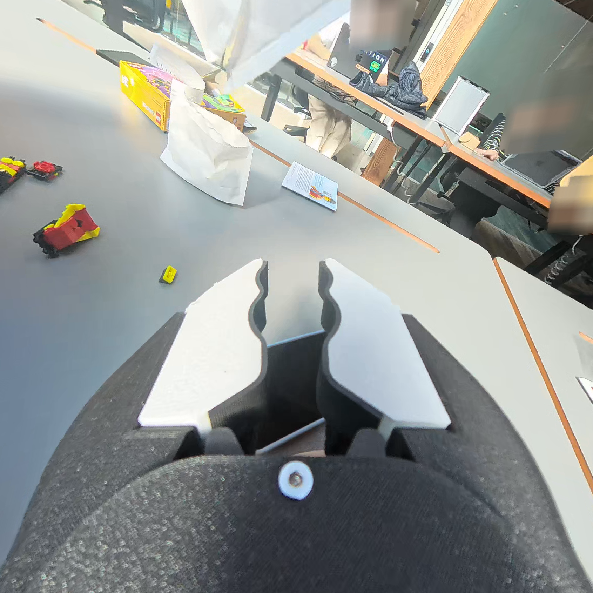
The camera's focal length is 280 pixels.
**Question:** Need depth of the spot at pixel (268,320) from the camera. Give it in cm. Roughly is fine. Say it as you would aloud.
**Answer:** twenty-eight centimetres

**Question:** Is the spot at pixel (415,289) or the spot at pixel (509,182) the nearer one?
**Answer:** the spot at pixel (415,289)

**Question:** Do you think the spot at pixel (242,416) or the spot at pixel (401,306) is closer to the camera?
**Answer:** the spot at pixel (242,416)

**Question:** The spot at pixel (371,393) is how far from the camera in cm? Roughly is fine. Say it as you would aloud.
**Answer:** seven centimetres

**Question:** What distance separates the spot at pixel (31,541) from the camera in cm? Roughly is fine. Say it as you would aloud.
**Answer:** five centimetres

